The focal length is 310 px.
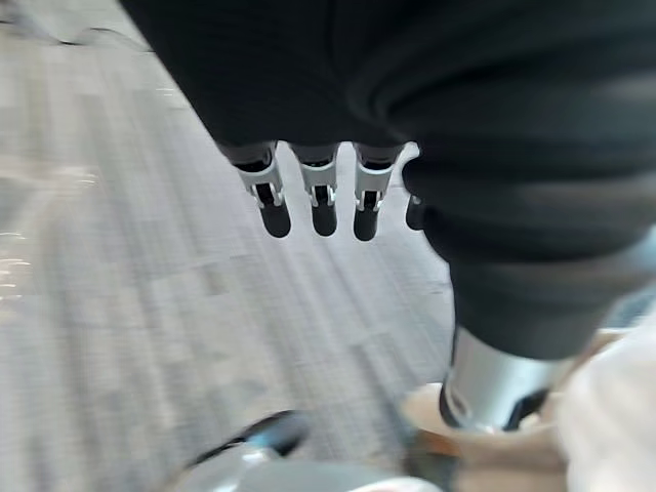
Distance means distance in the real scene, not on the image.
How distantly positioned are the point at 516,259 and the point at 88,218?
0.790 m

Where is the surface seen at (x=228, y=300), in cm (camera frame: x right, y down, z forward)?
(-21.4, 9.0, 61.4)

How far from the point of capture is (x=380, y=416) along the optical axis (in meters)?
0.562

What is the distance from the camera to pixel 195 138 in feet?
2.576

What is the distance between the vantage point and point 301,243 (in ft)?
2.319

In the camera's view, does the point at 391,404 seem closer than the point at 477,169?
No

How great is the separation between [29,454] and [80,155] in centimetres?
59.8

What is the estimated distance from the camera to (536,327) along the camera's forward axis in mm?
78

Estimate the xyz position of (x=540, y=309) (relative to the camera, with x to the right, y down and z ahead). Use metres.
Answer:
(0.048, 0.013, 0.073)

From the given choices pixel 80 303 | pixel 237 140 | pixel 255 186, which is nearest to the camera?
pixel 237 140

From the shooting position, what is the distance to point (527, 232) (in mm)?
61

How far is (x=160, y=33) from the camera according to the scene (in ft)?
0.206

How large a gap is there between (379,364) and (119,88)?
3.128ft

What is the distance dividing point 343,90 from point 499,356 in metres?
0.083

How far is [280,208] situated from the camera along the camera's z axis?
0.162 meters

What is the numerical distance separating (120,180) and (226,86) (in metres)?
0.781

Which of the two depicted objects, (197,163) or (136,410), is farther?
(197,163)

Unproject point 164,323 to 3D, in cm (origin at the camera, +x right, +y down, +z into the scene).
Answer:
(-31.5, 12.5, 57.0)

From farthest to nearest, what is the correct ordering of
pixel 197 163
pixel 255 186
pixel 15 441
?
pixel 197 163
pixel 15 441
pixel 255 186

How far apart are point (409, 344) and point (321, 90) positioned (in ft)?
2.060

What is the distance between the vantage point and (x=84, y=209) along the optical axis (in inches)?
25.31

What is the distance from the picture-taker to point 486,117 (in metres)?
0.052

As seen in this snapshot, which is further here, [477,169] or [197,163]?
[197,163]
